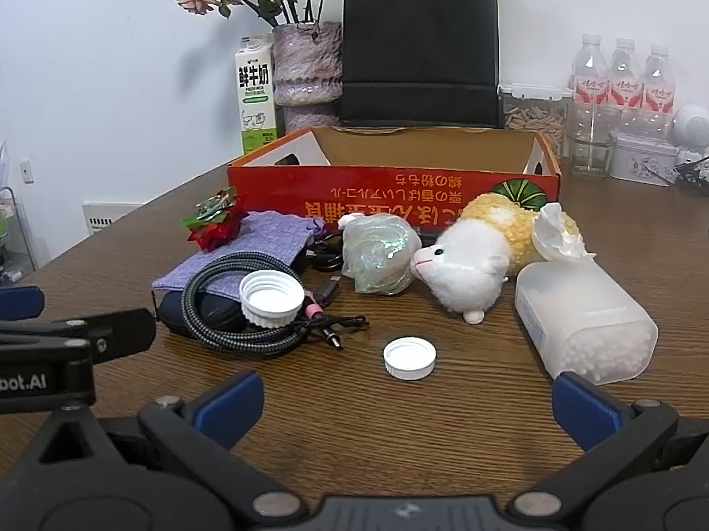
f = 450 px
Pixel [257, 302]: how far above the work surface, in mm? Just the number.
36
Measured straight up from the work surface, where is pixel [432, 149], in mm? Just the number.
42
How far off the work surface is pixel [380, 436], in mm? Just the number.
0
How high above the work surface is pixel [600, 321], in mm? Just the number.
43
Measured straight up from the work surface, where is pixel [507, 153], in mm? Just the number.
41
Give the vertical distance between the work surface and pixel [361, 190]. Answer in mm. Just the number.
54
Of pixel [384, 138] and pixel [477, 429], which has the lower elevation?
pixel [477, 429]
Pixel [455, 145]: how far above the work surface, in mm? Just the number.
48
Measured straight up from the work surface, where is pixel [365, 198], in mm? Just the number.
46
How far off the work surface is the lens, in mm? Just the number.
176
